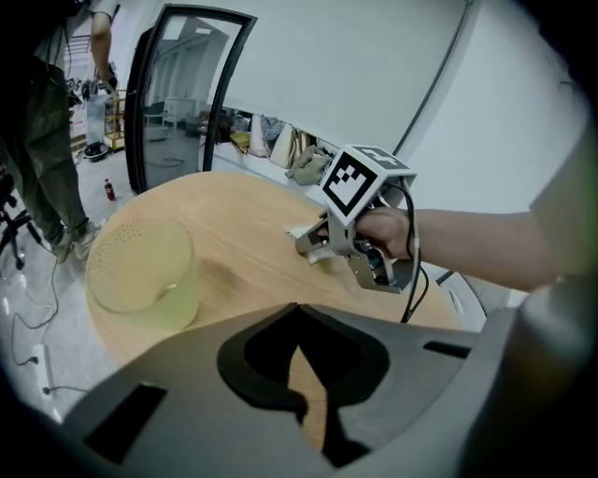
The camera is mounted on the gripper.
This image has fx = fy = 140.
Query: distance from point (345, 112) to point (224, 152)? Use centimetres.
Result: approx. 82.2 centimetres
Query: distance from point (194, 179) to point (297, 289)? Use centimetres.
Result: approx. 34.4 centimetres
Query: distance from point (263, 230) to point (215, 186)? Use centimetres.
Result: approx. 17.5 centimetres
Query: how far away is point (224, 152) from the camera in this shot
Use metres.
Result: approx. 0.816 metres
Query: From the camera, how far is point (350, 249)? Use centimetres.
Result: approx. 14.6 centimetres
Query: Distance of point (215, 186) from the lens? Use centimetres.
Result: approx. 30.1 centimetres
